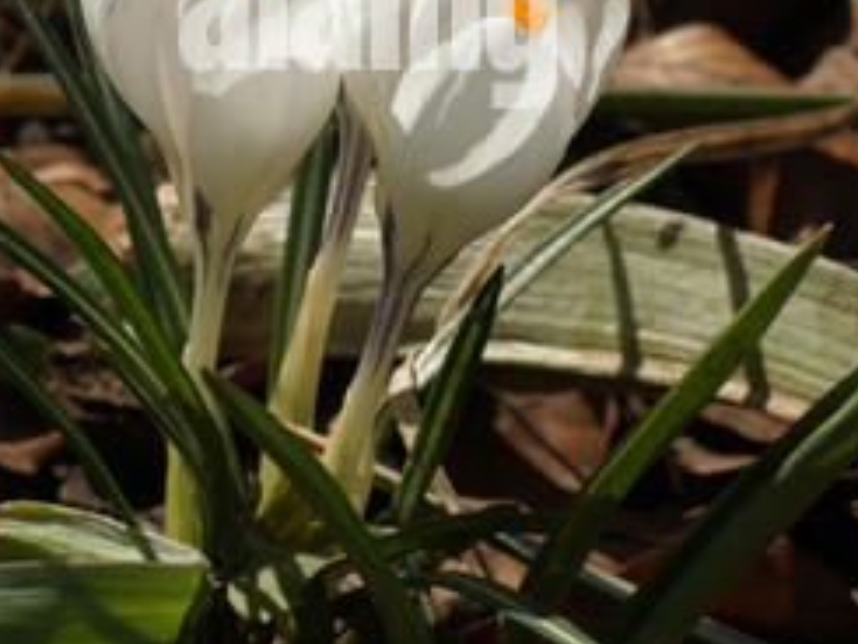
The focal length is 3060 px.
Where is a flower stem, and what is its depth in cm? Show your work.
Location: (316, 306)
Opposite edges: (267, 519), (355, 120)
Apparent size = sqrt((355 - 267)**2 + (519 - 120)**2) = 409 px
True size ~ 5.0 cm
Depth = focal length * true size / apparent size = 3060 * 5.0 / 409 = 37.4 cm
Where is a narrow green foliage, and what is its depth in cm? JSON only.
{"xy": [372, 579], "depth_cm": 34.4}
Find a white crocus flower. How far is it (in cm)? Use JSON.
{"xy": [467, 92], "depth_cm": 33.3}
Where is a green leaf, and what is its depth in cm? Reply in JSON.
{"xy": [618, 488], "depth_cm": 35.5}
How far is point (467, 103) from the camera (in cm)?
33.4
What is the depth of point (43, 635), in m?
0.35
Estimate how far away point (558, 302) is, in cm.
43.8
